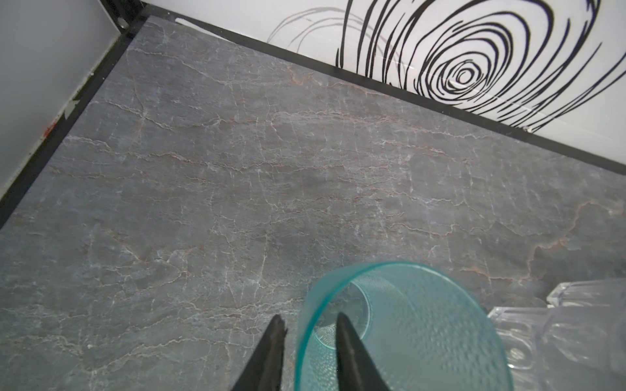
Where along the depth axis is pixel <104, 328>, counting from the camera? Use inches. 6.3 inches
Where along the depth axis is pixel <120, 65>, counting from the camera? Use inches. 8.9 inches
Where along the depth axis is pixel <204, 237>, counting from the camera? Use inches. 7.5 inches
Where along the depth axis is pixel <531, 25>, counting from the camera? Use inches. 8.9 inches
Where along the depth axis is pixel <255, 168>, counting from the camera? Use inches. 8.5 inches
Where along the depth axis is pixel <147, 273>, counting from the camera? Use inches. 6.9 inches
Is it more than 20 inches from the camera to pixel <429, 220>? No
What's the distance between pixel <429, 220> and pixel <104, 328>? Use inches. 11.5 inches
